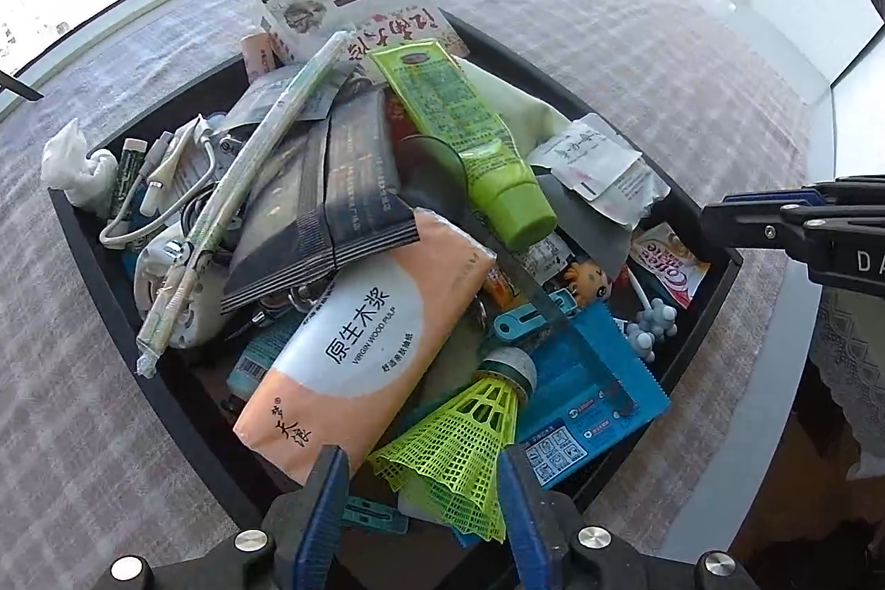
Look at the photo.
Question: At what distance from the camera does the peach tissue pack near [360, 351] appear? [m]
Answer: 0.135 m

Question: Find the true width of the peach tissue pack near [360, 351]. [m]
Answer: 0.041 m

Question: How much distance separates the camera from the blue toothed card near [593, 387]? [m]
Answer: 0.191 m

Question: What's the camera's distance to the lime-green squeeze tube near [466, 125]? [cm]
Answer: 20.1 cm

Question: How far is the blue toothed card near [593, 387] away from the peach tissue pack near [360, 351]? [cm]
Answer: 11.5 cm

